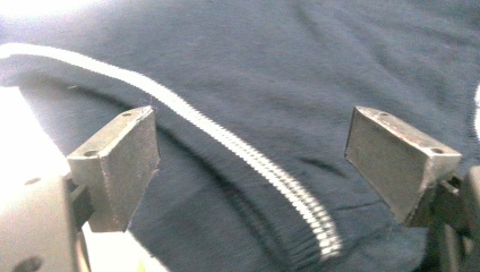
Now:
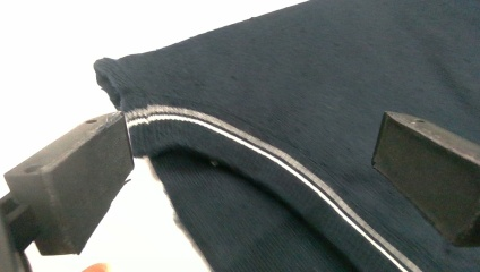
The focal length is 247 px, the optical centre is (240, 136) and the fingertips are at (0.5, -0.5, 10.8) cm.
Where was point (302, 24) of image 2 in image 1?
out of view
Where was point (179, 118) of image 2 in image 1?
[38, 53]
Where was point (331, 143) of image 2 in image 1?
[183, 65]
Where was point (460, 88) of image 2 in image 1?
[314, 24]
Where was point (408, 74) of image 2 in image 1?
[269, 17]
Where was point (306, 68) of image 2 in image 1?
[176, 18]
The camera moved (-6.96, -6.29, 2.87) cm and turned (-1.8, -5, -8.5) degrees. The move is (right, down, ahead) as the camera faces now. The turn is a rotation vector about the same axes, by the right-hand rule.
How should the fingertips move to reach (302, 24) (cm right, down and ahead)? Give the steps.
Match in image 1: out of view, so can't triangulate
Depth ≈ 21.2 cm
Right of the camera = (x - centre x) × depth / focal length = (302 - 240) × 21.2 / 247 = 5.3 cm
Down from the camera = (y - centre y) × depth / focal length = (24 - 136) × 21.2 / 247 = -9.6 cm
From the fingertips = (right, down, depth) - fingertips = (5.3, -9.6, 21.2) - (0.5, -0.5, 10.8) = (4.8, -9.1, 10.4) cm
Between the fingers? no
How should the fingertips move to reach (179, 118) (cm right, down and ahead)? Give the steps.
Match in image 1: (38, 53)
Lens distortion: small
Corrected for the turn = (38, 53) rotated by (1.8, 5, 8.5) degrees = (83, 24)
Parallax in x = 83 - 179 = -96 px
Pixels from centre = 83 - 240 = -157 px
Depth = (focal length × move right - pixels from centre × move ahead) / parallax = (247 × (-6.96) - (-157) × 2.87) / (-96) = (-1719.12 - (-450.59)) / (-96) = -1268.53 / (-96) = 13.2 cm
Right of the camera = (x - centre x) × depth / focal length = (179 - 240) × 13.2 / 247 = -3.3 cm
Down from the camera = (y - centre y) × depth / focal length = (118 - 136) × 13.2 / 247 = -1.0 cm
From the fingertips = (right, down, depth) - fingertips = (-3.3, -1.0, 13.2) - (0.5, -0.5, 10.8) = (-3.8, -0.5, 2.4) cm
Between the fingers? no
